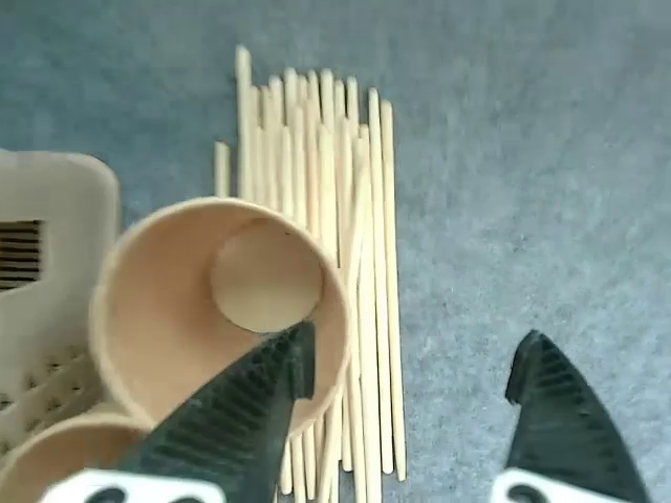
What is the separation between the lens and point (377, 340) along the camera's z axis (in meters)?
0.24

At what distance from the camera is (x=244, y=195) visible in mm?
236

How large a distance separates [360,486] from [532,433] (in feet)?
0.60

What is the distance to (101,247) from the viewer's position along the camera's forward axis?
23.6 centimetres

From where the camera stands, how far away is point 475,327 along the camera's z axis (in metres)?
0.24

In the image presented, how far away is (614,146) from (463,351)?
5.13 inches

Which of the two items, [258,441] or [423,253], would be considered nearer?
[258,441]

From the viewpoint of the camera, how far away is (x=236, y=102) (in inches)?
9.28

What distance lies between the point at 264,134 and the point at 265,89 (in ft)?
0.07

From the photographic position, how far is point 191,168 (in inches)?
9.31

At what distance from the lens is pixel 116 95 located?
0.23 metres

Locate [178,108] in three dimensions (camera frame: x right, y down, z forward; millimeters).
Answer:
(-84, -71, 235)

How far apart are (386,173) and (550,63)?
0.10 m

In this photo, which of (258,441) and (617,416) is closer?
(258,441)

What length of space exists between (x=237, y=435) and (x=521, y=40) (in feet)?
0.76

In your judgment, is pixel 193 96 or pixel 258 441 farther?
pixel 193 96

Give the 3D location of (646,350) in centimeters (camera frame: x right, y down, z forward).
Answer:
(15.7, 5.2, 24.9)

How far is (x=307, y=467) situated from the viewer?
0.24m

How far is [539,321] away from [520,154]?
3.40 inches

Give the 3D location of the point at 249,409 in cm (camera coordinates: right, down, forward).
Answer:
(-2.0, 3.2, 9.7)

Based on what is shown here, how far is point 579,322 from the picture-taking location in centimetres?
24.7
